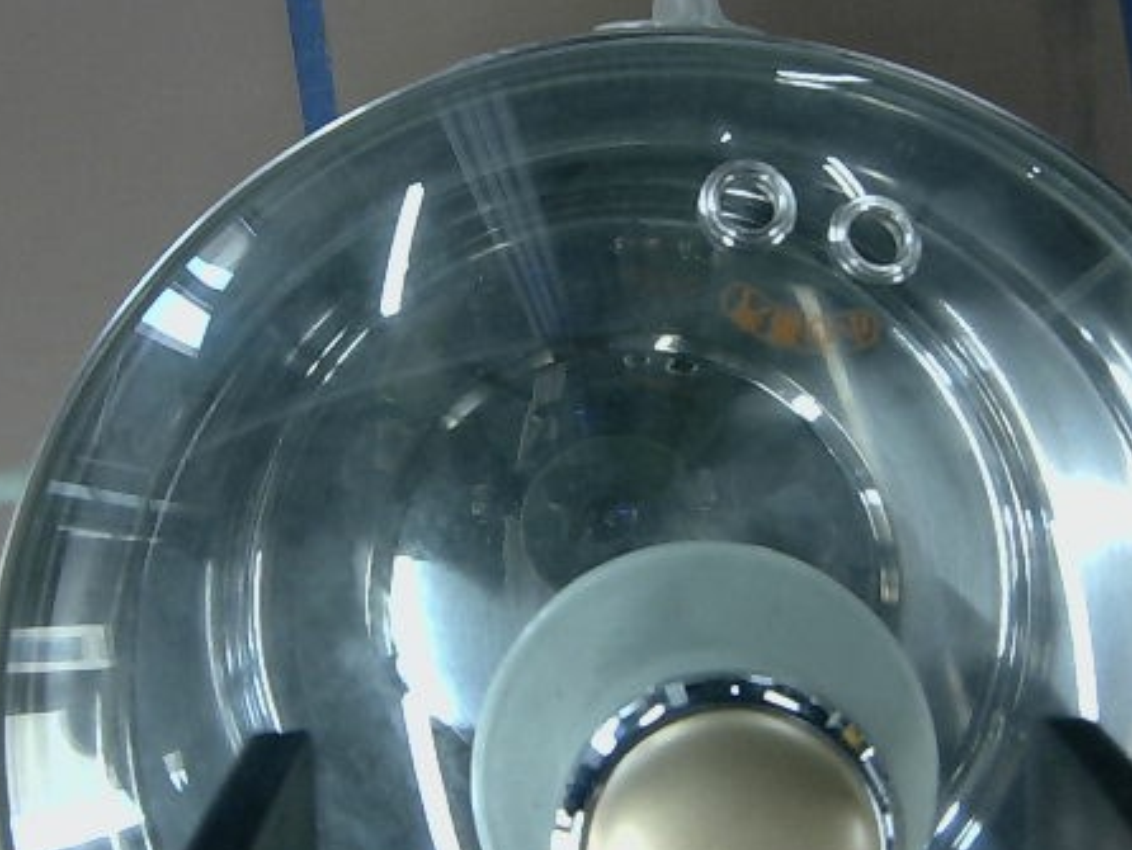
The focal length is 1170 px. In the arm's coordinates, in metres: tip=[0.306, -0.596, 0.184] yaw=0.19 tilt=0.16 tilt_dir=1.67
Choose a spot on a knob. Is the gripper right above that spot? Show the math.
Knob: pixel (734, 836)
Spot straight below the gripper: (663, 750)
Offset right in the image ≈ 0.006 m
Offset up in the image ≈ -0.004 m
Image right, in the arm's axes = (cos(yaw), sin(yaw)) = (cos(0.19), sin(0.19)) = (0.982, 0.189)
Image up, in the arm's axes = (-sin(yaw), cos(yaw)) = (-0.189, 0.982)
Move = offset right × image right + offset up × image up = 0.006 × (0.982, 0.189) + (-0.004) × (-0.189, 0.982) = (0.007, -0.003) m
New position = tip + move = (0.306, -0.596) + (0.007, -0.003) = (0.313, -0.599) m
Distance to move = √(0.007² + (-0.003)²) = 0.008 m
Lined up (within 0.02 m)? 0.008 < 0.02, so yes
